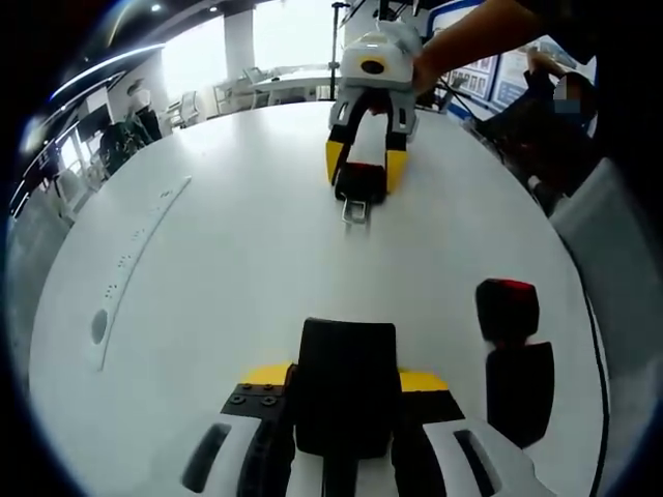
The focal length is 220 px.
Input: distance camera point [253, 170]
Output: Roughly 10.2 inches.
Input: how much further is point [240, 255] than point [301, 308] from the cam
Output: Depth difference is 1.0 inches.
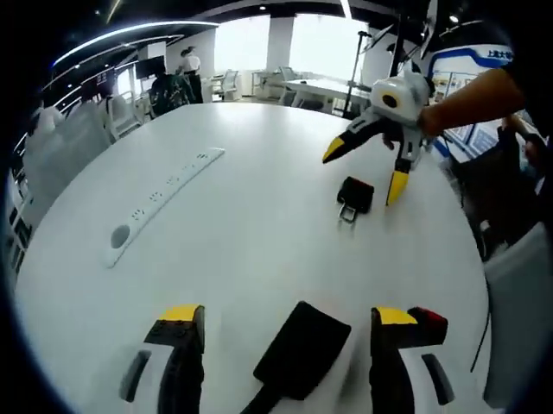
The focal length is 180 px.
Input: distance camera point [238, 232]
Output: Roughly 8.1 inches.
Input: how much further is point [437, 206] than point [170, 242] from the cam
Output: Depth difference is 3.5 inches.
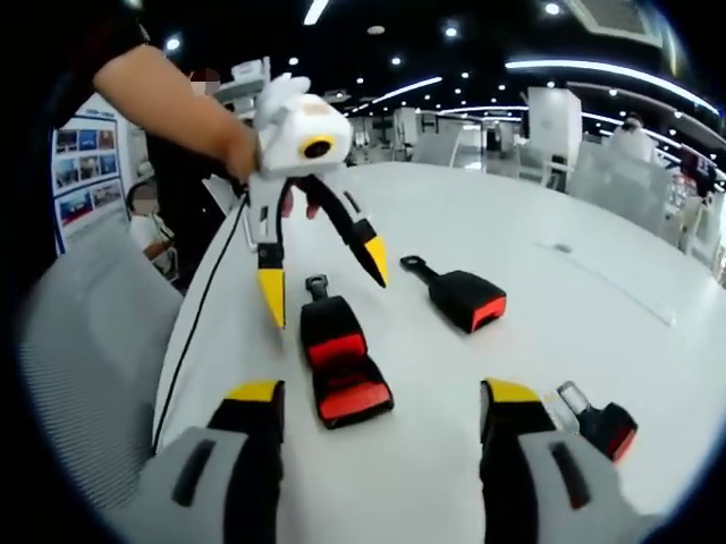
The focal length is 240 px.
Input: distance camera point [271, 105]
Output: Roughly 5.4 inches.
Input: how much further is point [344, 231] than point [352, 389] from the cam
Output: Depth difference is 3.2 inches.
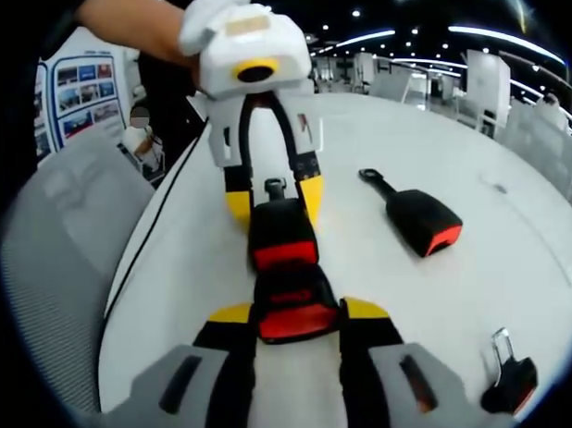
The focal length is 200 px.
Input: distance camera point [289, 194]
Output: Roughly 9.2 inches.
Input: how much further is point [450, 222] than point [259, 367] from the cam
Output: Depth difference is 1.1 inches.
